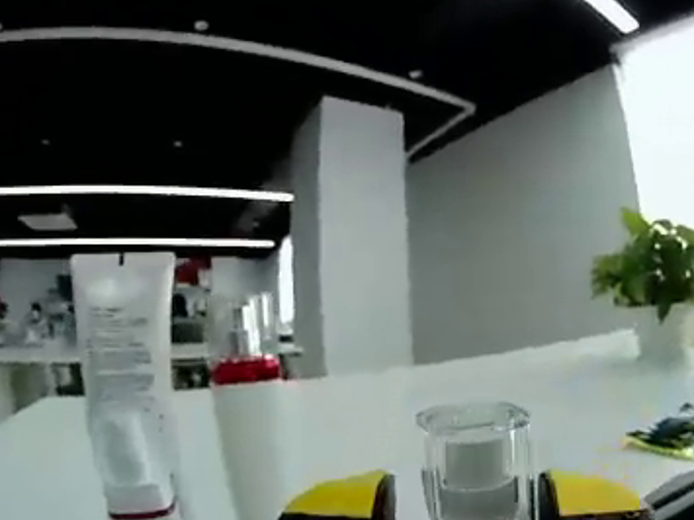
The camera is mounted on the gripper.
Question: which of point (642, 90) and point (241, 212) does the camera see from farther away
Answer: point (241, 212)

Question: Let me check the distance from point (642, 90) to point (378, 462). In centimetres, please. Leave out the unit.
Answer: 275

Question: For this image, is point (243, 393) less than 10 centimeters away from the camera? Reply YES or NO.
Answer: NO

Question: What's the z-distance of point (431, 161) from the camera, in centimetres? Leave out the unit.
Answer: 390

Question: Relative to the camera, is point (634, 176) farther off than point (378, 462)? Reply YES or NO.
Answer: YES

Question: For this image, is point (151, 237) less than 200 centimeters away from the camera? Reply YES or NO.
Answer: NO

